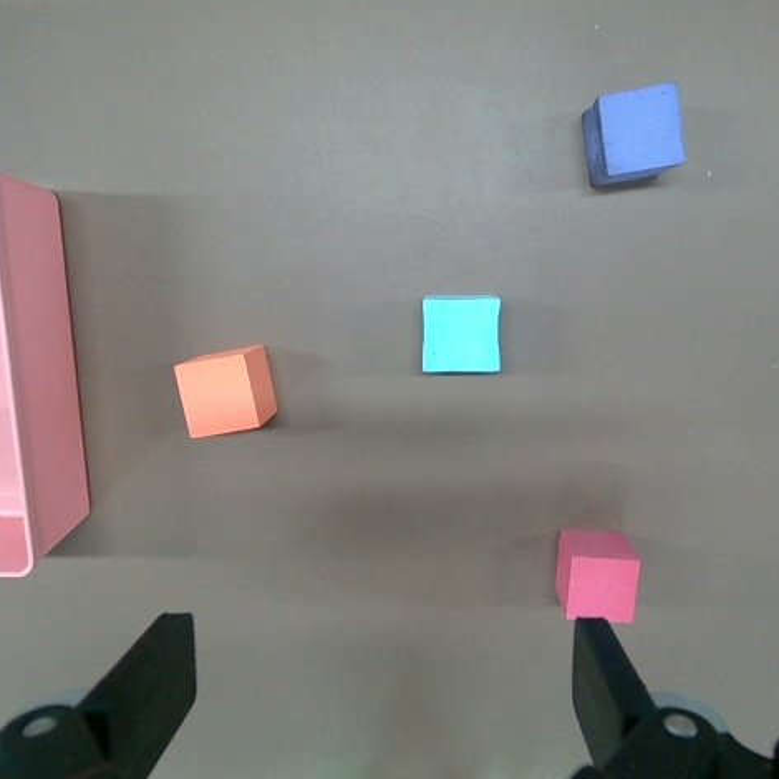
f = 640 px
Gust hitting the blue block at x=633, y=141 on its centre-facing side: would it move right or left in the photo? right
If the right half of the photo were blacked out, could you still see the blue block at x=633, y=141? no
